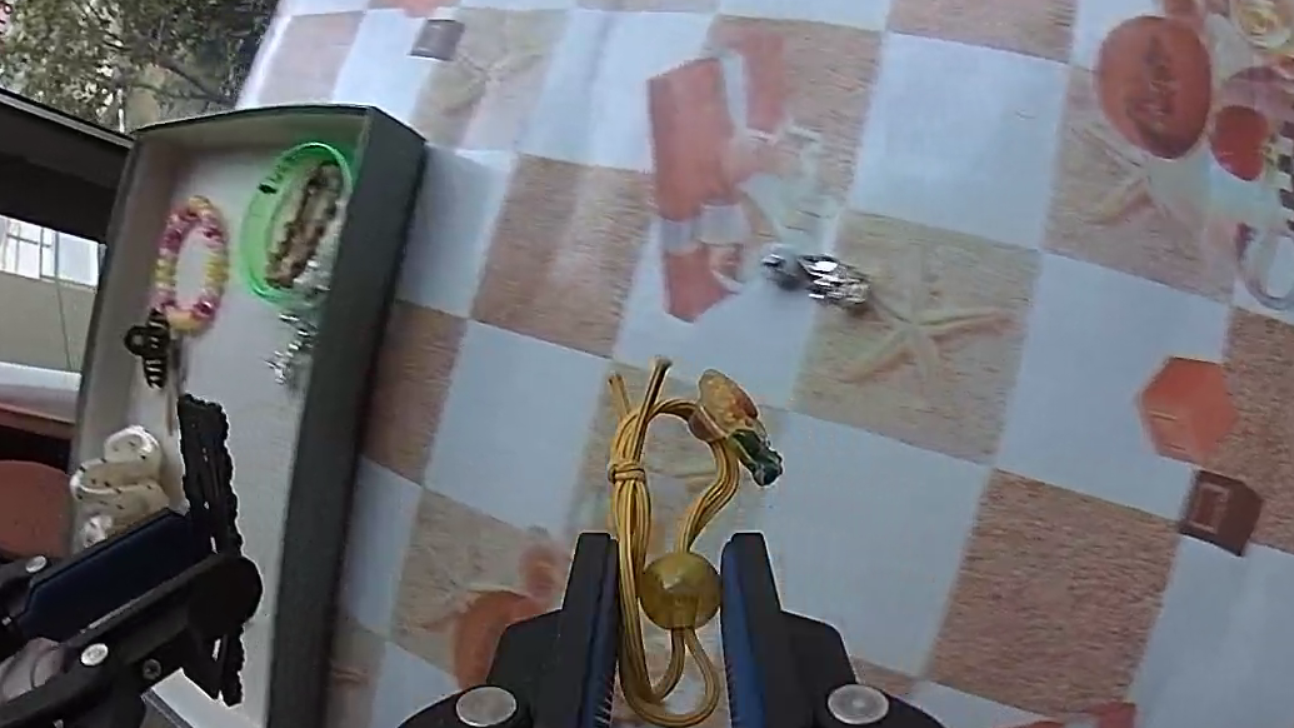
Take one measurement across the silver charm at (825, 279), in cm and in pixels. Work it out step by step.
Real size ≈ 3.5 cm
Endpoints: (764, 255), (869, 296)
Size in pixels = √((869 - 764)² + (296 - 255)²) = 113 px
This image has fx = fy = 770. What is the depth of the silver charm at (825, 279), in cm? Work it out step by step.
Distance = focal length · real size / size in pixels = 770 · 3.5 / 113 = 23.8 cm
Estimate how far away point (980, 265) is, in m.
0.219
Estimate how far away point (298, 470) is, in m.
0.268
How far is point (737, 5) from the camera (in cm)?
26.3
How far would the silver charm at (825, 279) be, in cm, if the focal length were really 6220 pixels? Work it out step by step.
Distance = focal length · real size / size in pixels = 6220 · 3.5 / 113 = 192.7 cm
